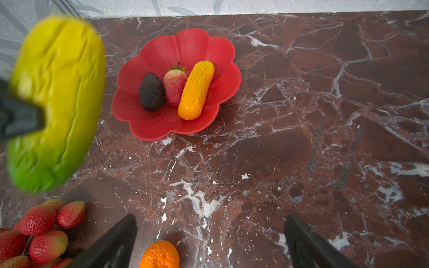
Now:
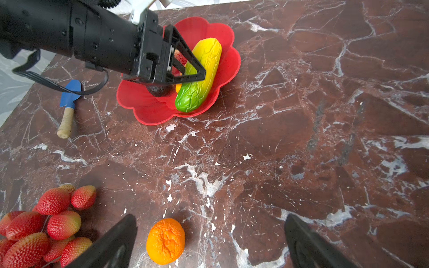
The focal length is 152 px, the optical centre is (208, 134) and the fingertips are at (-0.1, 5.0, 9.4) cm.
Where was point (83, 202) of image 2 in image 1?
[70, 220]
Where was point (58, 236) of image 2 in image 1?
[41, 259]
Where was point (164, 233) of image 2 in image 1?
[157, 258]
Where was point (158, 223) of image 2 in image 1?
[151, 247]
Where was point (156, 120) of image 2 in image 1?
[152, 135]
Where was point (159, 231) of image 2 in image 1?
[152, 256]
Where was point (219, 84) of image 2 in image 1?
[219, 100]
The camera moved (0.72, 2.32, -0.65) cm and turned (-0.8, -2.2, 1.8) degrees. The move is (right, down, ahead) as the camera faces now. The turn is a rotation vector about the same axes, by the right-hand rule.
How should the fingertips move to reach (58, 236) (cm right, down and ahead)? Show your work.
Match in image 1: (41, 259)
Lens distortion: small
Without the rotation = (41, 259) rotated by (0.8, 2.2, -1.8) degrees = (59, 256)
Shift in y = 256 − 236 = 20 px
Pixels from centre = 256 − 134 = 122 px
Depth = (focal length × move down − pixels from centre × move ahead) ÷ shift = (152 × 2.32 − 122 × (-0.65)) ÷ 20 = (352.64 − (-79.3)) ÷ 20 = 431.94 ÷ 20 = 21.6 cm
Right of the camera ≈ -21.5 cm
Down from the camera ≈ 13.6 cm
From the fingertips = (right, down, depth) − fingertips = (-21.5, 13.6, 21.6) − (-0.1, 5.0, 9.4) = (-21.4, 8.6, 12.2) cm
Between the fingers? no
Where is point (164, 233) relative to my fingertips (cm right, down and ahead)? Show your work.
Match in image 1: (157, 258)
Lens distortion: small
Without the rotation = (157, 258) rotated by (0.8, 2.2, -1.8) degrees = (168, 255)
Shift in y = 255 − 233 = 22 px
Pixels from centre = 255 − 134 = 121 px
Depth = (focal length × move down − pixels from centre × move ahead) ÷ shift = (152 × 2.32 − 121 × (-0.65)) ÷ 22 = (352.64 − (-78.65)) ÷ 22 = 431.29 ÷ 22 = 19.6 cm
Right of the camera ≈ -5.8 cm
Down from the camera ≈ 11.9 cm
From the fingertips = (right, down, depth) − fingertips = (-5.8, 11.9, 19.6) − (-0.1, 5.0, 9.4) = (-5.7, 6.9, 10.2) cm
Between the fingers? no
